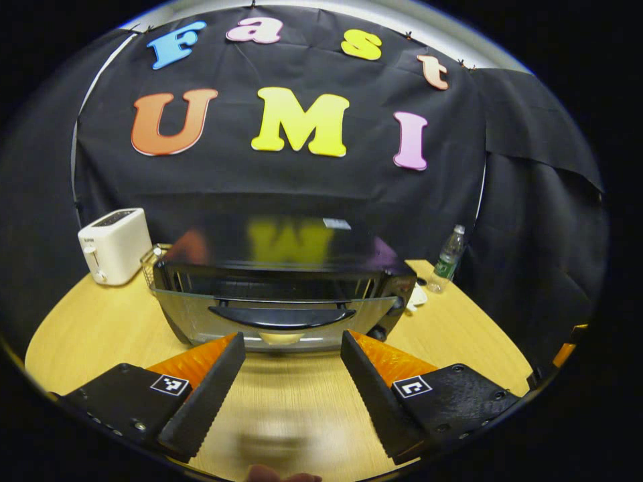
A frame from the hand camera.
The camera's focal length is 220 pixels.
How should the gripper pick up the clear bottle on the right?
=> Grip it gently around the middle and keep it upright so it isn't crushed or tipped over.
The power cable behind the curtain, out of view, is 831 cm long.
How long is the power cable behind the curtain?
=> 831 cm
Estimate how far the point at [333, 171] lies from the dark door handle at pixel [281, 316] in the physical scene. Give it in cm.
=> approx 62.2 centimeters
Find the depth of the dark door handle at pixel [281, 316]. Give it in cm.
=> Somewhere near 17.1 centimeters.
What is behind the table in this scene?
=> Black fabric hangs behind the table, with colorful letters on it.
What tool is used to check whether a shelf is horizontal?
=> A spirit level
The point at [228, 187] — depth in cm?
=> Estimated at 60.7 centimeters.
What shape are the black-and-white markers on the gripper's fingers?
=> Square
